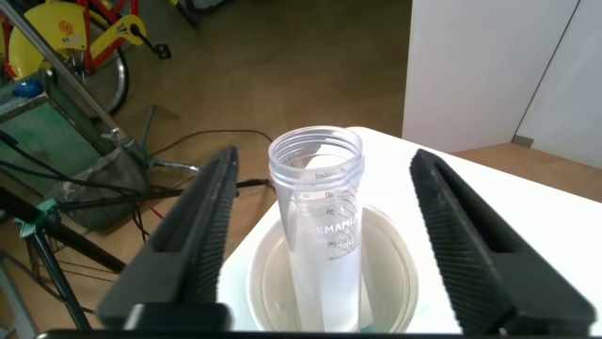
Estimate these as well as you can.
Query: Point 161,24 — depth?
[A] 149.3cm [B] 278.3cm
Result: [B] 278.3cm
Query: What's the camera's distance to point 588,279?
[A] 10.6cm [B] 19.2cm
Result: [B] 19.2cm
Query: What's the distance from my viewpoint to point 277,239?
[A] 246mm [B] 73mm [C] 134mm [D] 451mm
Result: [C] 134mm
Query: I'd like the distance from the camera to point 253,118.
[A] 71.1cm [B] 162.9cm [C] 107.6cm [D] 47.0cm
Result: [B] 162.9cm
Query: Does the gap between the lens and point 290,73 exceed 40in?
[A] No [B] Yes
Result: [B] Yes
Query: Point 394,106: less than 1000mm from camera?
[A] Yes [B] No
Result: [B] No
